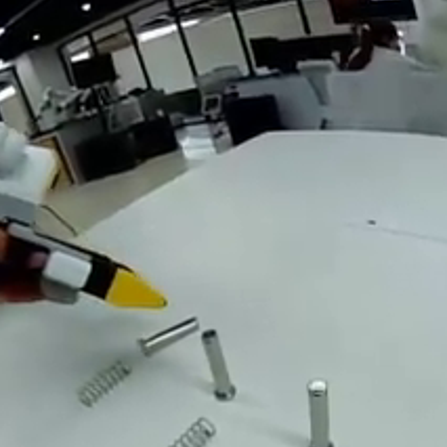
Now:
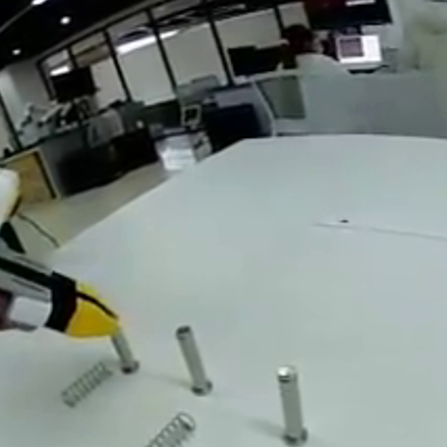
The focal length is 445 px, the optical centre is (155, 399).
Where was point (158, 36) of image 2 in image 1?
[179, 25]
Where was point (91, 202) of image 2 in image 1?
[110, 190]
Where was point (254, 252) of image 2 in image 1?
[280, 251]
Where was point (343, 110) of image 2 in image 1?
[366, 105]
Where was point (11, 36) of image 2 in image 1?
[31, 21]
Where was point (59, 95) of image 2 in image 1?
[79, 81]
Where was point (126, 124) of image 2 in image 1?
[147, 112]
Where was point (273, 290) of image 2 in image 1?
[299, 292]
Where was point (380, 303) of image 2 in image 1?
[409, 311]
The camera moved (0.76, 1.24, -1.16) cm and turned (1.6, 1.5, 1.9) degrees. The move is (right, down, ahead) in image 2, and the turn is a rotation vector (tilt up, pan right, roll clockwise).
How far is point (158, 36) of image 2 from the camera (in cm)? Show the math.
Match in image 1: (179, 25)
Lens distortion: too large to triangulate
Estimated depth ≈ 453.7 cm
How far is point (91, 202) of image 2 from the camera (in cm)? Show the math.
Match in image 1: (110, 190)
Lens distortion: too large to triangulate
Estimated depth ≈ 414.0 cm
